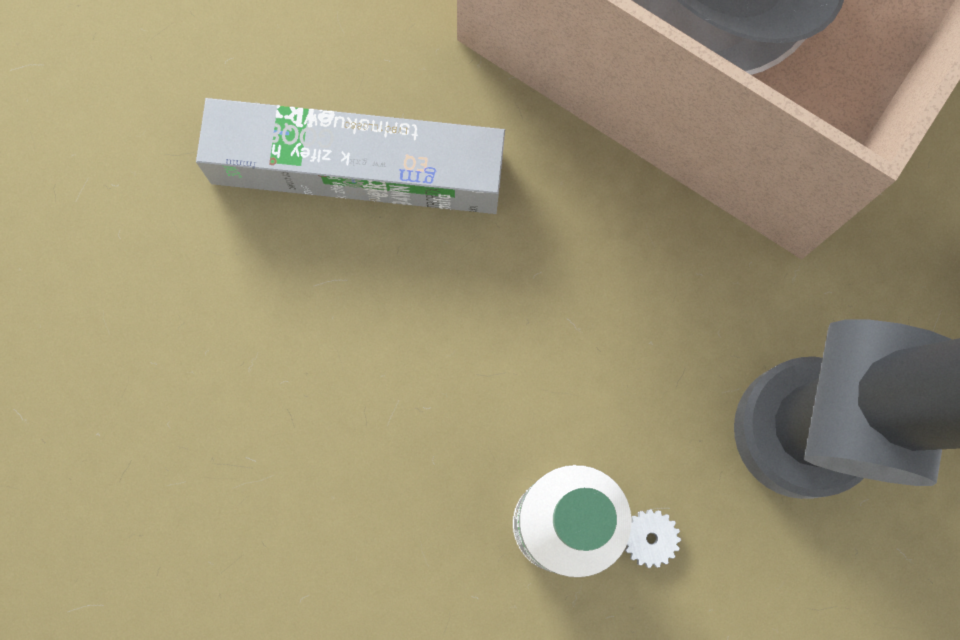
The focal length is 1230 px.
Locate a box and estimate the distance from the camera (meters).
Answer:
[351, 155], 0.731 meters

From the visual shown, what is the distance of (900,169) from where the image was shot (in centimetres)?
60.5

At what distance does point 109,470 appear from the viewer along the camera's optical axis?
74.2cm

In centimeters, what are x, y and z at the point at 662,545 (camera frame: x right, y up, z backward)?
(10.8, -13.4, -73.0)

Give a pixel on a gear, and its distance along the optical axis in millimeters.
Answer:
[662, 539], 731 millimeters

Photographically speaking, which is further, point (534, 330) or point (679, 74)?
point (534, 330)

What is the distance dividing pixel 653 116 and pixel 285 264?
24.2 cm

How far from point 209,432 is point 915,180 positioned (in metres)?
0.469

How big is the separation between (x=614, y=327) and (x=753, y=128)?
0.546 ft

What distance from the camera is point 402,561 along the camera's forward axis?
73.5 cm

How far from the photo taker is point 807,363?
28.52 inches

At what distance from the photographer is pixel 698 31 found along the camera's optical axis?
79.0 centimetres

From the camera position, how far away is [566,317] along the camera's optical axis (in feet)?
2.502

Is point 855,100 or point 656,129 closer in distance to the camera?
point 656,129

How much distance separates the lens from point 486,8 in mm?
720

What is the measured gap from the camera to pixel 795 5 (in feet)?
2.444

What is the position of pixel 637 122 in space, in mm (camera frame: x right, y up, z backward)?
(94, 118, -735)

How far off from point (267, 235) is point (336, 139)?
8.1cm

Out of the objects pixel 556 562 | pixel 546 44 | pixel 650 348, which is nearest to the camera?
pixel 556 562
